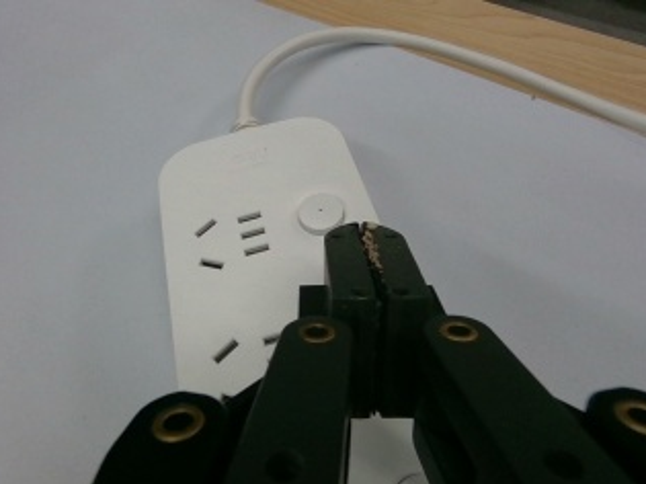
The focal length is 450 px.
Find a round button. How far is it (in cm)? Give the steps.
Pixel: (320, 210)
Edges: (301, 225), (339, 201)
Apparent span = sqrt((339 - 301)**2 + (225 - 201)**2) = 45 px
Actual span ~ 1.4 cm
Distance from the camera = focal length * actual span / apparent span = 450 * 1.4 / 45 = 14.0 cm
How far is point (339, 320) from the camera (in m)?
0.071
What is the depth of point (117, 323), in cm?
16.0
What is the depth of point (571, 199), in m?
0.172
